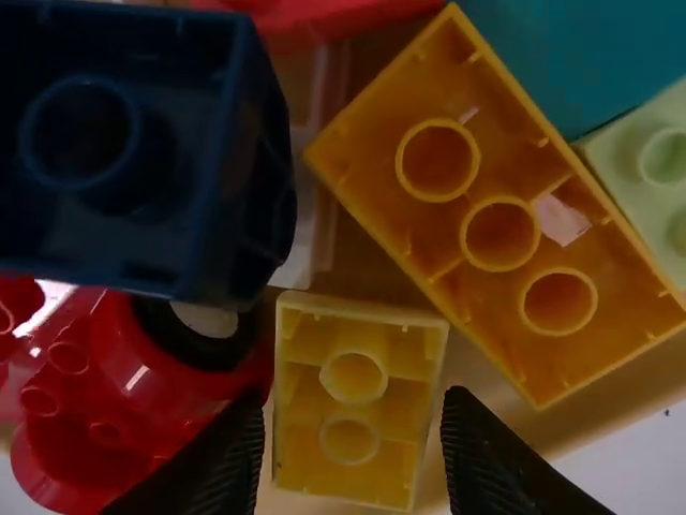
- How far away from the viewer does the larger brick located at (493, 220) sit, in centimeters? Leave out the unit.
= 7.5
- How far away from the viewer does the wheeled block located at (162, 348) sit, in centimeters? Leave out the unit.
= 8.0
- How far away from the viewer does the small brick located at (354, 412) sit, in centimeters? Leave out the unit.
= 8.8
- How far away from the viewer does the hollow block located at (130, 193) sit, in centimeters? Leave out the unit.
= 4.8
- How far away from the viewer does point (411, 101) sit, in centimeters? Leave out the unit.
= 7.0
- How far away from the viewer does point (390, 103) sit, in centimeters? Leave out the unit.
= 7.0
